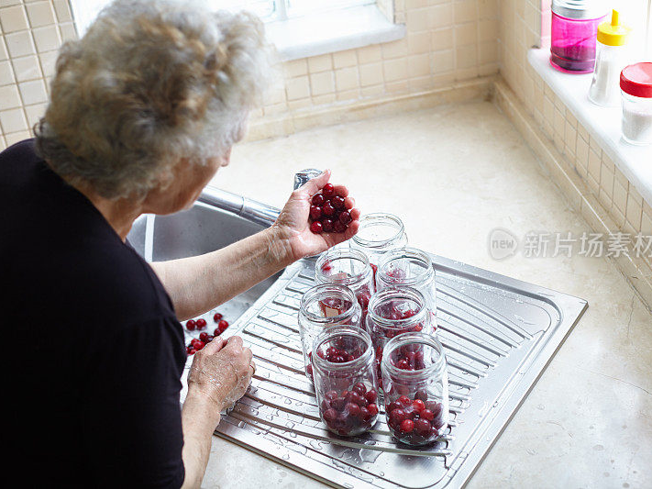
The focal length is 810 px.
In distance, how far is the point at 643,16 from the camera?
1750 mm

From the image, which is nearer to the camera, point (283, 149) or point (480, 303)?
point (480, 303)

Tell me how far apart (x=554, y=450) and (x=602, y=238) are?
621 millimetres

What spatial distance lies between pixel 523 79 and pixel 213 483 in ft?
4.67

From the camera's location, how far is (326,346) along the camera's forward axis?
1.33m

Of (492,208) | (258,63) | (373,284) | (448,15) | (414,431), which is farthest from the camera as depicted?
(448,15)

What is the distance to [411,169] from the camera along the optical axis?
2117 millimetres

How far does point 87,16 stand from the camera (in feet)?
6.99

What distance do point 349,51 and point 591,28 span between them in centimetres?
72

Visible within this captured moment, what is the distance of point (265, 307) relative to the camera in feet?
5.41

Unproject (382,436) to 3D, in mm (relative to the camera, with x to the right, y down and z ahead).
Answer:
(93, 312, 1314)

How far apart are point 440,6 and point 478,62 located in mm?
213

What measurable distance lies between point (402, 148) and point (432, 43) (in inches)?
13.3

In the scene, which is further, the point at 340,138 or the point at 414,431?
the point at 340,138

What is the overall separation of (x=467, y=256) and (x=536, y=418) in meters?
0.49

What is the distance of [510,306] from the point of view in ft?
5.08

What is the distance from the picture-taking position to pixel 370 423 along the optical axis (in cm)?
132

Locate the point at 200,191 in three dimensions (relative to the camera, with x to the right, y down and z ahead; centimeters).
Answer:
(-18, -7, 112)

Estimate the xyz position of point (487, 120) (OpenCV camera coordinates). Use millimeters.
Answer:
(458, -352, 2291)

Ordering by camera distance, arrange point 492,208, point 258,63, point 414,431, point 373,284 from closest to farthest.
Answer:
1. point 258,63
2. point 414,431
3. point 373,284
4. point 492,208

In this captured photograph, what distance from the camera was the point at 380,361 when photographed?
137 centimetres

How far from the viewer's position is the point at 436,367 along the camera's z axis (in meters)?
1.24

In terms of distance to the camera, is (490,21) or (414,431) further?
(490,21)
